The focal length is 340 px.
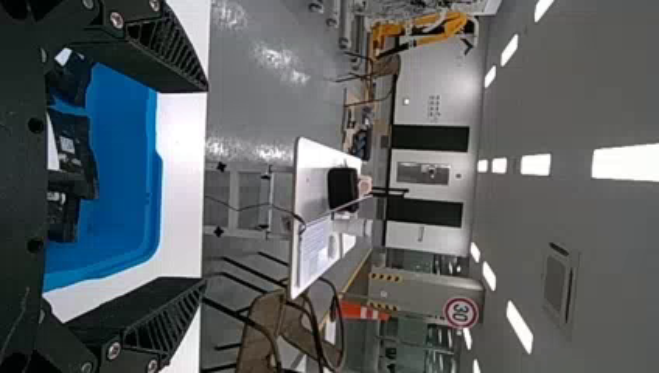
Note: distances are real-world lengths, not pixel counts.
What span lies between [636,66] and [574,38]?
1425 mm

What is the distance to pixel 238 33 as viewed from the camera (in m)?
2.146

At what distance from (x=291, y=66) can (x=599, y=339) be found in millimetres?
3662

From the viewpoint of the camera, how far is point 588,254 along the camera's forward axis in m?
3.258

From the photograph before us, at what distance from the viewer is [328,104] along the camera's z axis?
4.112m

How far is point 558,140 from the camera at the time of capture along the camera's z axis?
420.0 centimetres

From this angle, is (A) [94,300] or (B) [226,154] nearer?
(A) [94,300]

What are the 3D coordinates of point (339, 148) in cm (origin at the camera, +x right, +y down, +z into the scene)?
(13.7, -52.5, 479.9)

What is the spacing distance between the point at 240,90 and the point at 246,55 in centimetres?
25.5

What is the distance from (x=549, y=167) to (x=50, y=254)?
17.045ft

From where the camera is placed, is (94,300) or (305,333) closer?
(94,300)

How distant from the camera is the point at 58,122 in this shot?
0.311 metres

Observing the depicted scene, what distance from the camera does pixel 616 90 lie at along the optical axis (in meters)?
3.073

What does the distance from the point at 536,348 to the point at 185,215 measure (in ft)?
16.901

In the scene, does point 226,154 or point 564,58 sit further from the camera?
point 564,58

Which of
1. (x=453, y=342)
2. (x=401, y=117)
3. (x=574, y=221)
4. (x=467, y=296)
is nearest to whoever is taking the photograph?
(x=574, y=221)

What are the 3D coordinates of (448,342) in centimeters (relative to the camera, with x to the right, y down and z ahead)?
(349.2, 465.2, 985.9)

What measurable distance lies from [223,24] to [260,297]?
1572 millimetres

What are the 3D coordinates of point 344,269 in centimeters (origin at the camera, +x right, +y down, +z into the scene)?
(25.4, 149.9, 597.0)

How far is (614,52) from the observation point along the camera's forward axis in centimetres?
314.7

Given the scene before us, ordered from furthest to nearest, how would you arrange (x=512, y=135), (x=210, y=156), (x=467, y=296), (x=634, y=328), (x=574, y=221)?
(x=467, y=296) > (x=512, y=135) > (x=574, y=221) > (x=634, y=328) > (x=210, y=156)

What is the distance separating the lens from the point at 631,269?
261.3 centimetres

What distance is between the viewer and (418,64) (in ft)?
27.144
